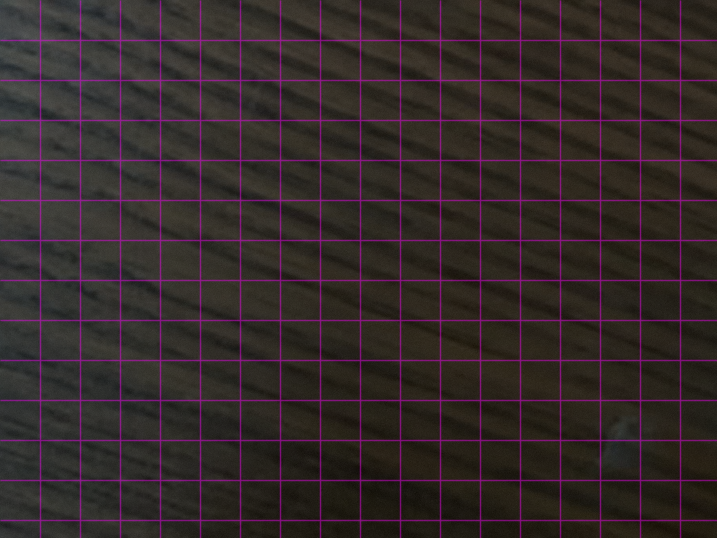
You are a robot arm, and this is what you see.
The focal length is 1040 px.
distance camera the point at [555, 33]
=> About 105 millimetres.
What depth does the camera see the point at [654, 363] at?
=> Roughly 105 millimetres.
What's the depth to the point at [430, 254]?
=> It's about 106 millimetres away.
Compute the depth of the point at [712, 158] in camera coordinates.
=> About 105 millimetres from the camera.
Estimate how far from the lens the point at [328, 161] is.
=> Looks like 107 millimetres.
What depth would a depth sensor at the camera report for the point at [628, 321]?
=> Roughly 105 millimetres.
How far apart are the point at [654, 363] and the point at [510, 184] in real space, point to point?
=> I get 24 millimetres.
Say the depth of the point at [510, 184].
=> Depth: 106 millimetres.
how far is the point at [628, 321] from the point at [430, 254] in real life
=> About 22 millimetres.
